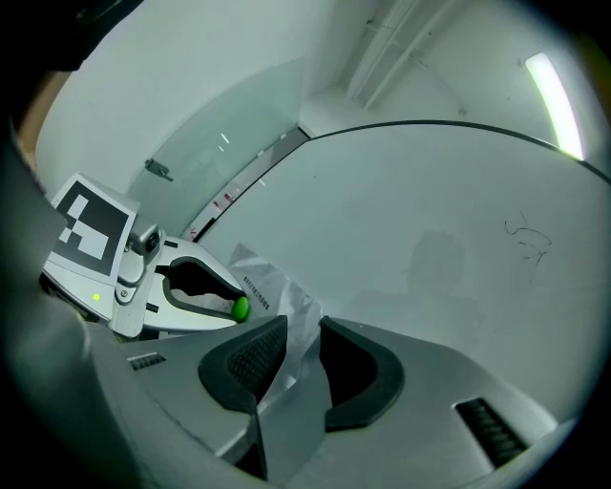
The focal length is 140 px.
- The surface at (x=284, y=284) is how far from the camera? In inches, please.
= 5.8
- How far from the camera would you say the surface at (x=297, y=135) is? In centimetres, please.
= 156.7
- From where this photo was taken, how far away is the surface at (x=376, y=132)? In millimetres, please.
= 278
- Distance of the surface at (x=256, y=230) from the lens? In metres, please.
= 0.270
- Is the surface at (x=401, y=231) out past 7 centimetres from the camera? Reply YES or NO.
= YES
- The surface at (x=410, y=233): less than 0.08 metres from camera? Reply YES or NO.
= NO
